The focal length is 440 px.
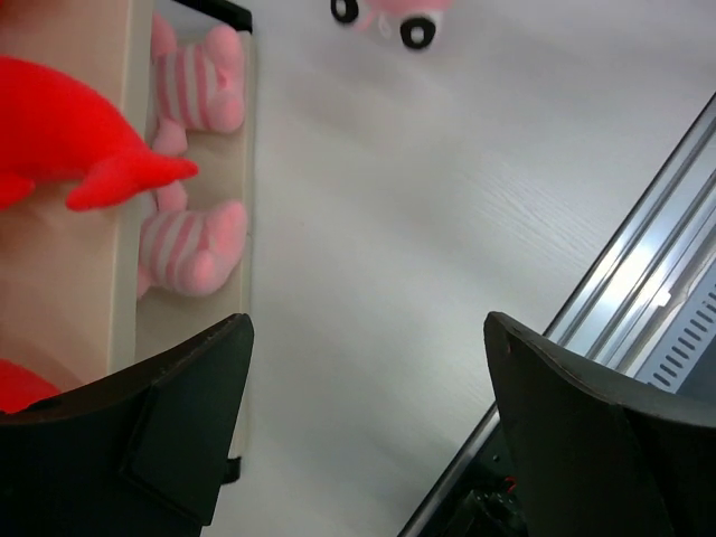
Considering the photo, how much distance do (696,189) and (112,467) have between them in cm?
55.5

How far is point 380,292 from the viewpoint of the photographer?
463mm

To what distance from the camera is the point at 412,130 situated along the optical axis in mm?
483

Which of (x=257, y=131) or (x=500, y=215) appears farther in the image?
(x=257, y=131)

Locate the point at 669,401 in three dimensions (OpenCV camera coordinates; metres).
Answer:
(0.053, 0.023, 0.075)

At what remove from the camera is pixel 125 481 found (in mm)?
73

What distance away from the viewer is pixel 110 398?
0.078m

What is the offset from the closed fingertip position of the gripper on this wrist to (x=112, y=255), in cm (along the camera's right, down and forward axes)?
(-14.4, -2.7, 9.7)

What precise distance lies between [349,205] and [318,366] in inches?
6.92

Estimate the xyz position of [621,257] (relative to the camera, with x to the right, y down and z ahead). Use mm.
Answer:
(267, -12, 448)

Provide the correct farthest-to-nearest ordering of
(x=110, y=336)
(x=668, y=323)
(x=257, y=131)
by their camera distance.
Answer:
(x=257, y=131) → (x=668, y=323) → (x=110, y=336)

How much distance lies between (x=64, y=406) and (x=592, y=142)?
1.699 ft

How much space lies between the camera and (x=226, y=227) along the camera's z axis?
399mm

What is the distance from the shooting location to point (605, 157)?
0.463 m

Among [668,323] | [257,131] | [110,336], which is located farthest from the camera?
[257,131]

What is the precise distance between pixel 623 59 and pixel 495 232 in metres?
0.241

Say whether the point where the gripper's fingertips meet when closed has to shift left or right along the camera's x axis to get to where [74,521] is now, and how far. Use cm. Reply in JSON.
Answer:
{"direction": "left", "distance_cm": 4.5}

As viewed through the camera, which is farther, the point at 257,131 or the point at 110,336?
the point at 257,131

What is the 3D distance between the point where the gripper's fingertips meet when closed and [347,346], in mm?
316

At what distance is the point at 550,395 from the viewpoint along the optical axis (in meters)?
0.094

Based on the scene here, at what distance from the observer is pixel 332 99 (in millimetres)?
496

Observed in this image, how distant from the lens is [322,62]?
0.503 meters

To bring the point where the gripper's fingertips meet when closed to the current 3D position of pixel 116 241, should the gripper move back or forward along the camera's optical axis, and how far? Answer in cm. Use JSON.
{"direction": "forward", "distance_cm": 9.8}

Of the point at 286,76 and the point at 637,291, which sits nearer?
the point at 637,291

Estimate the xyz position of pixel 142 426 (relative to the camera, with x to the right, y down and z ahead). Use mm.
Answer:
(-40, 29, 79)

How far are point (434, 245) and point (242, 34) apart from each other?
31.9 cm

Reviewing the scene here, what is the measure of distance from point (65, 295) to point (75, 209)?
6.5cm
